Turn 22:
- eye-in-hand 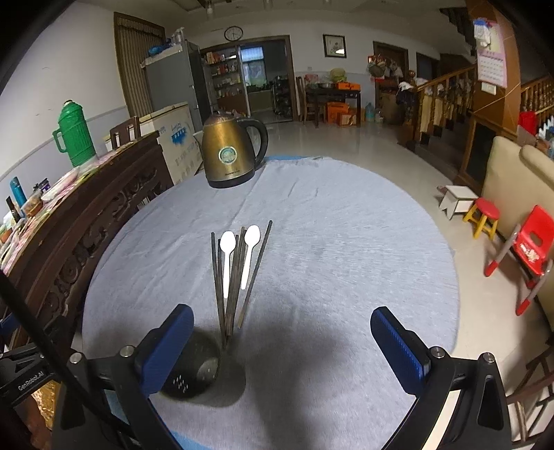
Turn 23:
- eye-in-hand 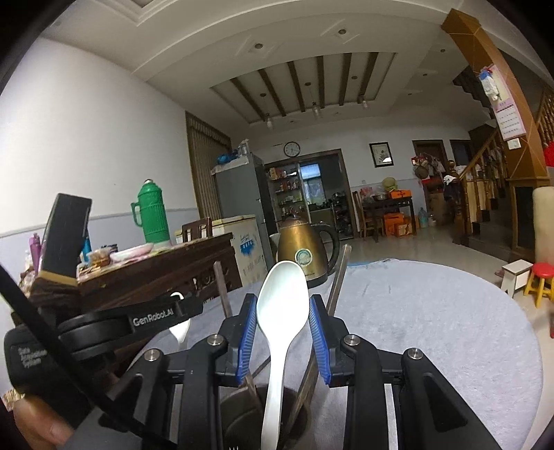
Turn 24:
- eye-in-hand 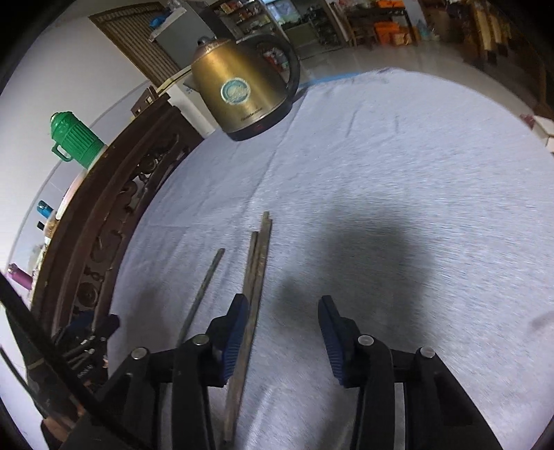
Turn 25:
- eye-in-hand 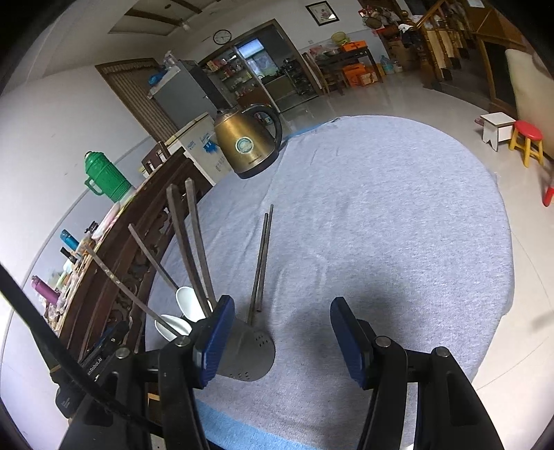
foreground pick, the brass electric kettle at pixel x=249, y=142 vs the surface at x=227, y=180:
the brass electric kettle at pixel x=249, y=142
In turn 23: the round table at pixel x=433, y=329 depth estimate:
11 inches
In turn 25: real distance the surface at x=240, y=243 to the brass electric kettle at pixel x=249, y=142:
13 inches
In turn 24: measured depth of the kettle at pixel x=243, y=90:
12 inches
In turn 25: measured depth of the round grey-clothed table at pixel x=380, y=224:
11 inches
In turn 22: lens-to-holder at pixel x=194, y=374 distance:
9 inches
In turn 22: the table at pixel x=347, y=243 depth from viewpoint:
16 inches
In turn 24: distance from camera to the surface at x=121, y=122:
48 inches
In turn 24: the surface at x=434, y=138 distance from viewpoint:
7 inches
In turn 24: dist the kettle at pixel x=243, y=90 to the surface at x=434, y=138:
12 inches
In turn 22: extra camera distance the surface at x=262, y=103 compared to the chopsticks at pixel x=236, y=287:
148 inches
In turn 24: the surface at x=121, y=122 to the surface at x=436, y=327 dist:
85 inches
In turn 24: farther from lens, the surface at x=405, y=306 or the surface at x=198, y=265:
the surface at x=198, y=265
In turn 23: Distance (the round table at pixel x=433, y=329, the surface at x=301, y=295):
13 inches
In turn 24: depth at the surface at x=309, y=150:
11 inches
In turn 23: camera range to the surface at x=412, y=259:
93 inches
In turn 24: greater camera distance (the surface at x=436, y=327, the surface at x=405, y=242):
the surface at x=405, y=242
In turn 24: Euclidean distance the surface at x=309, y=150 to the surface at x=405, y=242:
7 inches
